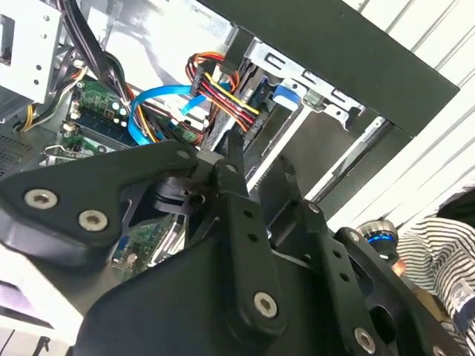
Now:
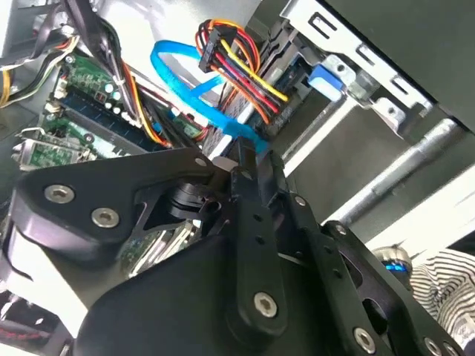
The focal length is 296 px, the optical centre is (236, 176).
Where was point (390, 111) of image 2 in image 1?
[337, 113]
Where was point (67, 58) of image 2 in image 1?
[77, 84]
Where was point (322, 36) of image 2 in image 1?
[276, 68]
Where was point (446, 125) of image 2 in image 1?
[378, 121]
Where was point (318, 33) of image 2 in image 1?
[272, 66]
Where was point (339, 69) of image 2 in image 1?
[294, 87]
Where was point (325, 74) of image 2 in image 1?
[284, 91]
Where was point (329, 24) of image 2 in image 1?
[279, 60]
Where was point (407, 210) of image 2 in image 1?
[361, 186]
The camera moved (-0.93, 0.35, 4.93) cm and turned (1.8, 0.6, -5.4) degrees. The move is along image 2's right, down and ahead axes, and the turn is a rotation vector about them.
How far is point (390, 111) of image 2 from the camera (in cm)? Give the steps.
Match in image 1: (337, 113)
Lens distortion: small
With the camera's turn undone = (337, 113) rotated by (-1.8, -0.6, 5.4) degrees = (338, 132)
Disparity in x = 338 − 390 = -52 px
Pixels from centre = 338 − 236 = 102 px
Depth = (focal length × move right − pixels from centre × move ahead) ÷ disparity = (296 × (-0.93) − 102 × 4.93) ÷ (-52) = (-275.28 − 502.86) ÷ (-52) = -778.14 ÷ (-52) = 15.0 cm
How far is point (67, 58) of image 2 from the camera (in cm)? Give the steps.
Match in image 1: (77, 84)
Lens distortion: small
With the camera's turn undone = (77, 84) rotated by (-1.8, -0.6, 5.4) degrees = (84, 79)
Disparity in y = 79 − 58 = 21 px
Pixels from centre = 79 − 176 = -97 px
Depth = (focal length × move down − pixels from centre × move ahead) ÷ disparity = (296 × 0.35 − (-97) × 4.93) ÷ 21 = (103.6 − (-478.21)) ÷ 21 = 581.81 ÷ 21 = 27.7 cm
